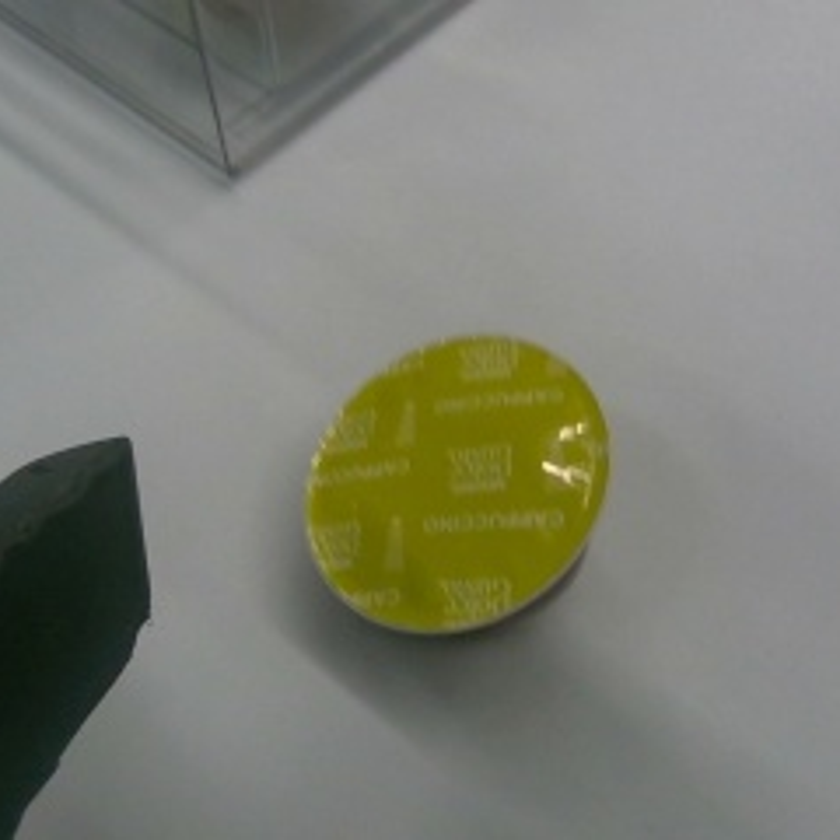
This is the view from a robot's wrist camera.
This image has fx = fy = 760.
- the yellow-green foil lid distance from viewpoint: 12.4 centimeters
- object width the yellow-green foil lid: 5.2 centimeters
